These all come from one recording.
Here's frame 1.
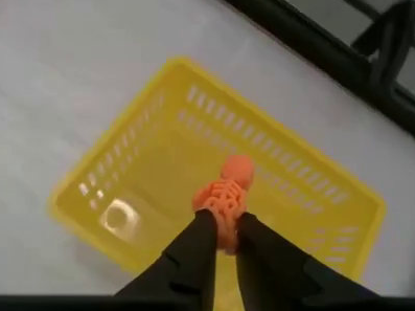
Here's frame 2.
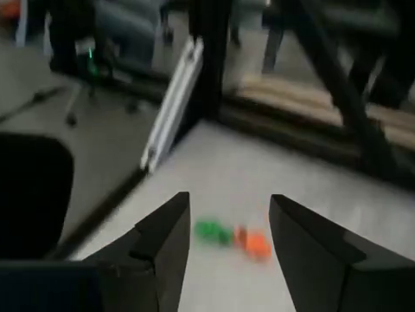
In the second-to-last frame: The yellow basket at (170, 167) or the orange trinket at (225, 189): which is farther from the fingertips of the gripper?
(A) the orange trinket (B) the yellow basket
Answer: (B) the yellow basket
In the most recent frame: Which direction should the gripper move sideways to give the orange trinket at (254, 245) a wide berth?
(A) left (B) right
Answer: (A) left
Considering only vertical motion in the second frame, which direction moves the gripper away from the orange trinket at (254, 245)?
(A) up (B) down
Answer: (A) up
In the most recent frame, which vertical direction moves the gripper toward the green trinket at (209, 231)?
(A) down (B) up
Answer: (A) down
